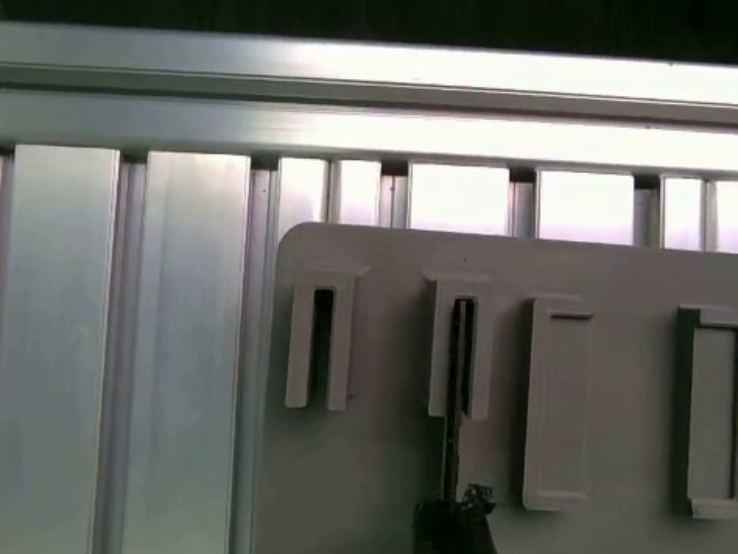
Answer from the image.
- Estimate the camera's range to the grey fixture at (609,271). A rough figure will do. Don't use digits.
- eighteen centimetres
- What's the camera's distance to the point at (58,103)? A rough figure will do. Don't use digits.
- nineteen centimetres
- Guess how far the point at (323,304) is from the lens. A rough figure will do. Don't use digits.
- sixteen centimetres
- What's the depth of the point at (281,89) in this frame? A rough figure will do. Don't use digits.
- nineteen centimetres
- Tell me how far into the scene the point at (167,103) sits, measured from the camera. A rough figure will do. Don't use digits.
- nineteen centimetres
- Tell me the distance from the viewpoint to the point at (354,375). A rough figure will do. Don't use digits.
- eighteen centimetres
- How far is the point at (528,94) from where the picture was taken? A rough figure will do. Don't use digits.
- nineteen centimetres
